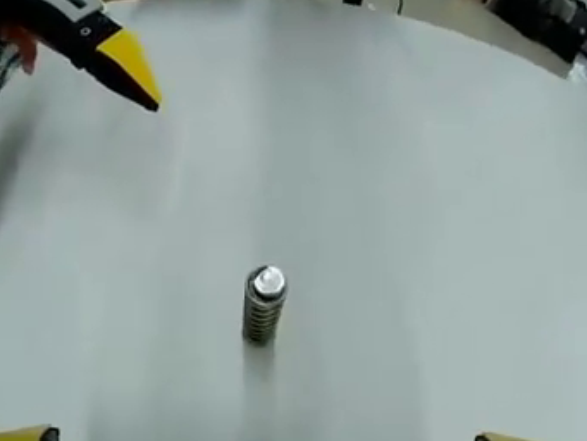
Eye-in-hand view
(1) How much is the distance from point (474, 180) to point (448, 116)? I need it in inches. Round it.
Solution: 3 in
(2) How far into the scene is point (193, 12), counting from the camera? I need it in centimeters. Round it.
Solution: 38 cm
